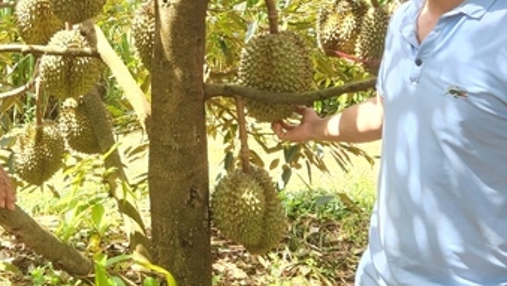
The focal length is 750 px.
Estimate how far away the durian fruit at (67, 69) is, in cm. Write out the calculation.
Endpoints: (51, 37), (85, 94)
Actual size ≈ 17.4 cm
Size in the image = √((85 - 51)² + (94 - 37)²) = 66 px
Distance = focal length × actual size / size in the image = 750 × 17.4 / 66 = 197.7 cm
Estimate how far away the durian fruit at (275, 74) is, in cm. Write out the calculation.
Endpoints: (275, 31), (275, 121)
Actual size ≈ 20.0 cm
Size in the image = 121 - 31 = 90 px
Distance = focal length × actual size / size in the image = 750 × 20.0 / 90 = 166.7 cm
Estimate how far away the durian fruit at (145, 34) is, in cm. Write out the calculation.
Endpoints: (149, 0), (149, 70)
Actual size ≈ 18.3 cm
Size in the image = 70 - 0 = 70 px
Distance = focal length × actual size / size in the image = 750 × 18.3 / 70 = 196.1 cm
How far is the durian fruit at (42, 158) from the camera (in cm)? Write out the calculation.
Endpoints: (38, 123), (38, 186)
Actual size ≈ 18.4 cm
Size in the image = 186 - 123 = 63 px
Distance = focal length × actual size / size in the image = 750 × 18.4 / 63 = 219.0 cm
